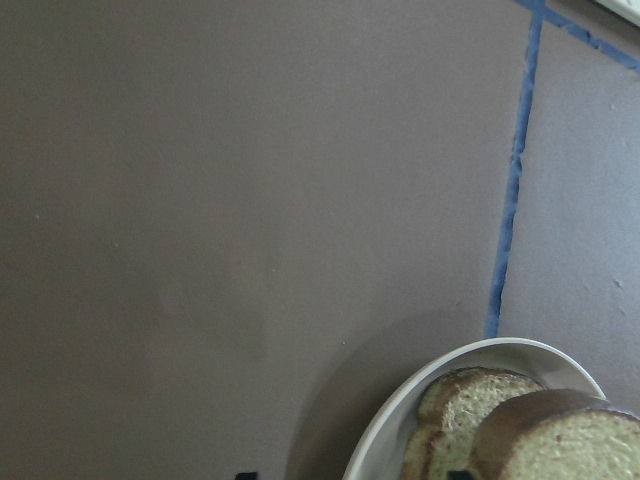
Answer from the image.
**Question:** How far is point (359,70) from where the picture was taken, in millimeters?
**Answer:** 252 millimeters

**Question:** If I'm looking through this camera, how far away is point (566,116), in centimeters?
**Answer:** 31.3 centimeters

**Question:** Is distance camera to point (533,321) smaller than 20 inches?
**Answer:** yes

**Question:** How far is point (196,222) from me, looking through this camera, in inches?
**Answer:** 8.4 inches

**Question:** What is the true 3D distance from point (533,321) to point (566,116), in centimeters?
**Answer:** 14.0 centimeters

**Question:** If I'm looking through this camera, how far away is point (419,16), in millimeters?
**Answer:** 269 millimeters

